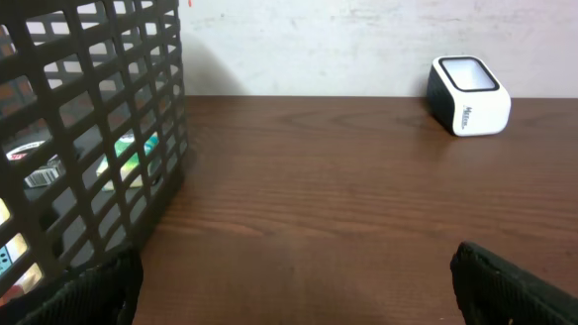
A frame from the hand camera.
Give the sideways, vertical and forward/back distances from the fingertips to the grey basket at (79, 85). -> left by 12.7 cm, then up by 2.2 cm, then forward by 11.6 cm
